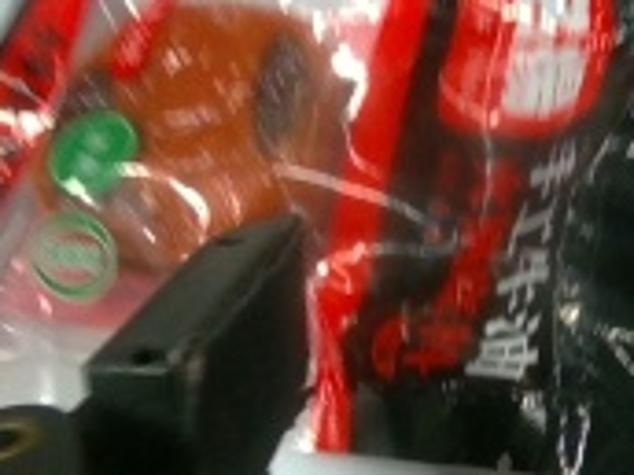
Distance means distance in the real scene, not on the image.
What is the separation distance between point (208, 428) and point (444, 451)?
0.197ft

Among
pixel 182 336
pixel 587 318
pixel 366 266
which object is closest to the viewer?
pixel 182 336

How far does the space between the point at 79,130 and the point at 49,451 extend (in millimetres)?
103

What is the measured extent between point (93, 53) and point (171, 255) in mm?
49

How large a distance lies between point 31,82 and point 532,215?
11.0cm

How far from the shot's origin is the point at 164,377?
71 mm

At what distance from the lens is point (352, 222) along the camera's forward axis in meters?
0.140

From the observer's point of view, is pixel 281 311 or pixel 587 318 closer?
pixel 281 311

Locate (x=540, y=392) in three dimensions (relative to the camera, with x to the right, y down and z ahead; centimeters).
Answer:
(3.3, 2.3, 11.6)

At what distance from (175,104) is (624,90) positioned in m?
0.083

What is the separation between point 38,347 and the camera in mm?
172

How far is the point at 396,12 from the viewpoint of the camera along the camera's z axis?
6.15 inches

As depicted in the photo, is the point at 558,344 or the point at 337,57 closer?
the point at 558,344

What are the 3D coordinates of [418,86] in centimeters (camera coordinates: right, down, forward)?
(1.9, -2.8, 14.7)

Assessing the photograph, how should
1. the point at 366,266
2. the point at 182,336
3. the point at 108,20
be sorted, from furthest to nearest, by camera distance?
the point at 108,20, the point at 366,266, the point at 182,336

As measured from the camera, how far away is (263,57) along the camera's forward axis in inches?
6.19

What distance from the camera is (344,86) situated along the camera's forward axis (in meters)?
0.150

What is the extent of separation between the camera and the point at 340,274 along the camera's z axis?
13.8 centimetres

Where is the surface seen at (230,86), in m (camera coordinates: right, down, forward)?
(-0.015, -0.028, 0.156)

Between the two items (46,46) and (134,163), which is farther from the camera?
(46,46)

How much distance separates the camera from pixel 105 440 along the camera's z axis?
0.241 ft

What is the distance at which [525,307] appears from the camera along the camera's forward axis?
0.121 meters

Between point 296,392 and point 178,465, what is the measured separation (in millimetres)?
27
